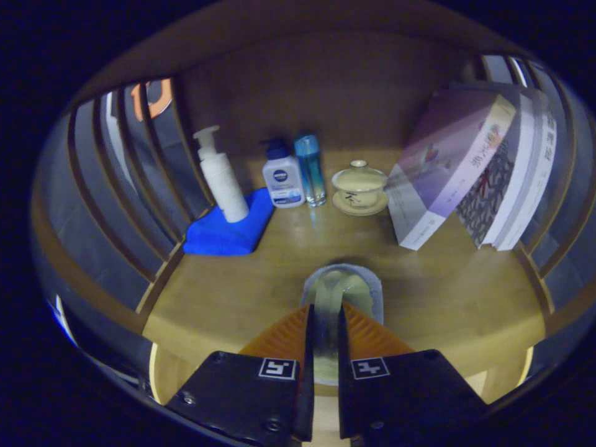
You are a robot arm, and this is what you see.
Q: Would you say the slim blue bottle lies more than 4.8in from where the camera is?
A: yes
Q: Locate the dark blue cap with one point.
A: column 277, row 151
Q: What depth does the camera see the white pump bottle located at column 221, row 177 at?
A: 11.2in
